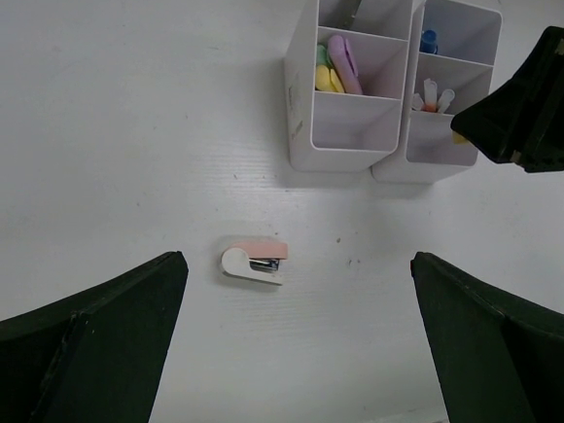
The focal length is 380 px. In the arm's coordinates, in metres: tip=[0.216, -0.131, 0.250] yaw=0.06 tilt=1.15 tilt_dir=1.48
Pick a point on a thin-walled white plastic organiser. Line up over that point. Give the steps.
Thin-walled white plastic organiser: at (340, 132)
Spot straight below the gripper: (228, 290)
Gap right in the picture ≈ 0.116 m
Gap up in the picture ≈ 0.176 m
Picture right, in the arm's axes = (cos(yaw), sin(yaw)) = (cos(0.06), sin(0.06)) = (0.998, 0.060)
Picture up, in the arm's axes = (-sin(yaw), cos(yaw)) = (-0.060, 0.998)
Move = gap right · picture right + gap up · picture up = 0.116 · (0.998, 0.060) + 0.176 · (-0.060, 0.998) = (0.105, 0.183) m
Target = tip + move = (0.216, -0.131) + (0.105, 0.183) = (0.321, 0.052) m
Length of the move = √(0.105² + 0.183²) = 0.211 m
Lined up before moving (within 0.02 m)? 0.211 ≥ 0.02, so no
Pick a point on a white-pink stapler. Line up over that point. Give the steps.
White-pink stapler: at (247, 261)
Spot straight below the gripper: (228, 290)
Gap right in the picture ≈ 0.015 m
Gap up in the picture ≈ 0.026 m
Picture right, in the arm's axes = (cos(yaw), sin(yaw)) = (cos(0.06), sin(0.06)) = (0.998, 0.060)
Picture up, in the arm's axes = (-sin(yaw), cos(yaw)) = (-0.060, 0.998)
Move = gap right · picture right + gap up · picture up = 0.015 · (0.998, 0.060) + 0.026 · (-0.060, 0.998) = (0.013, 0.027) m
Target = tip + move = (0.216, -0.131) + (0.013, 0.027) = (0.229, -0.104) m
Length of the move = √(0.013² + 0.027²) = 0.030 m
Lined up before moving (within 0.02 m)? 0.030 ≥ 0.02, so no
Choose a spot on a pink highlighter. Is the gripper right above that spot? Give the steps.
Pink highlighter: at (340, 52)
Spot straight below the gripper: (228, 290)
Gap right in the picture ≈ 0.074 m
Gap up in the picture ≈ 0.201 m
Picture right, in the arm's axes = (cos(yaw), sin(yaw)) = (cos(0.06), sin(0.06)) = (0.998, 0.060)
Picture up, in the arm's axes = (-sin(yaw), cos(yaw)) = (-0.060, 0.998)
Move = gap right · picture right + gap up · picture up = 0.074 · (0.998, 0.060) + 0.201 · (-0.060, 0.998) = (0.062, 0.205) m
Target = tip + move = (0.216, -0.131) + (0.062, 0.205) = (0.278, 0.074) m
Length of the move = √(0.062² + 0.205²) = 0.214 m
Lined up (within 0.02 m)? 0.214 ≥ 0.02, so no
